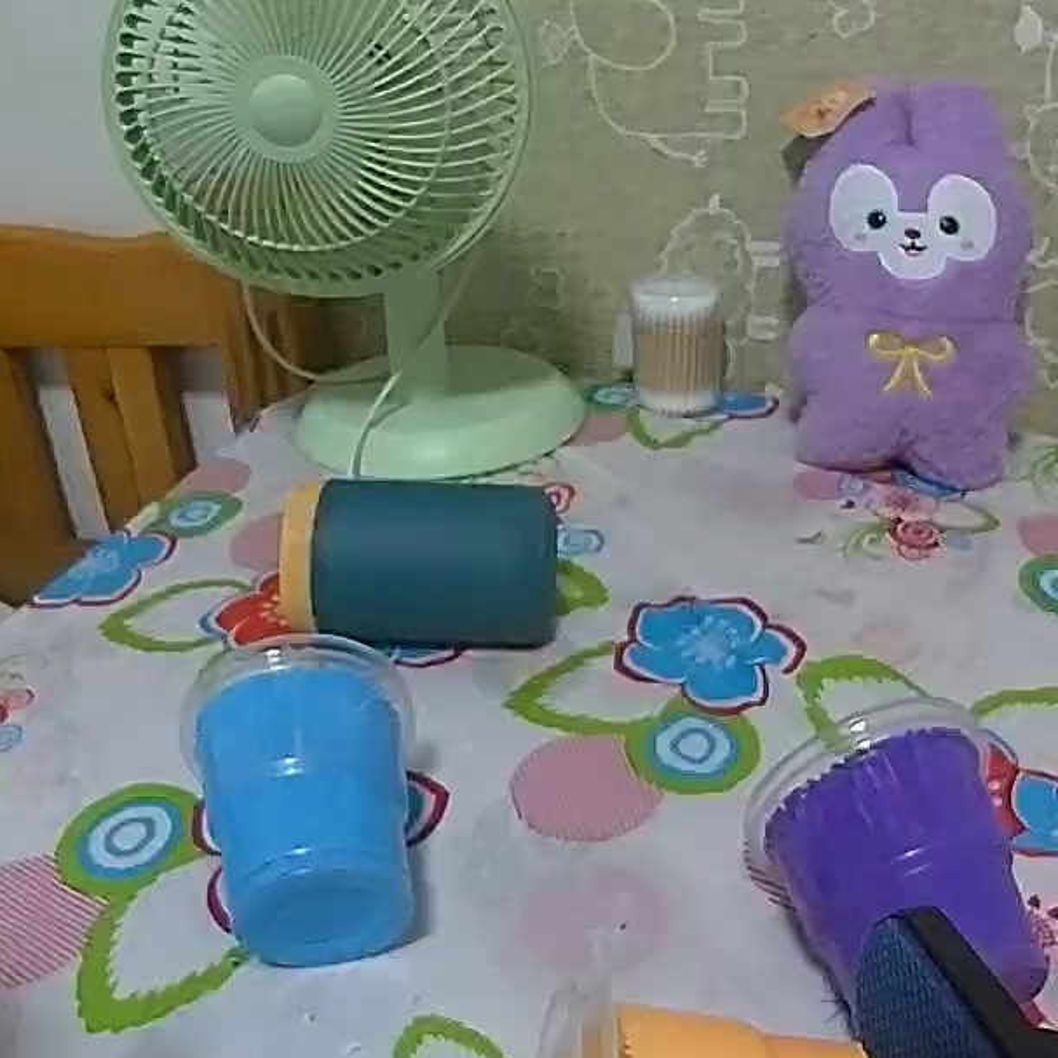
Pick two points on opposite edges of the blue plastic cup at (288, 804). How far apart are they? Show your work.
Actual size ~ 6.0 cm
Endpoints: (207, 824), (404, 777)
Size in pixels = sqrt((404 - 207)**2 + (824 - 777)**2) = 203 px
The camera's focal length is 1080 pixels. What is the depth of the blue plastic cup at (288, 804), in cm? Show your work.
Distance from the camera = focal length * actual size / size in pixels = 1080 * 6.0 / 203 = 31.9 cm
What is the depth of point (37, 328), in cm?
82.9
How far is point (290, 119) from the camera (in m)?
0.454
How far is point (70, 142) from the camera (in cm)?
75.9
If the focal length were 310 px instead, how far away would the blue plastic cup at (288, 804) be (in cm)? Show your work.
Distance from the camera = focal length * actual size / size in pixels = 310 * 6.0 / 203 = 9.2 cm
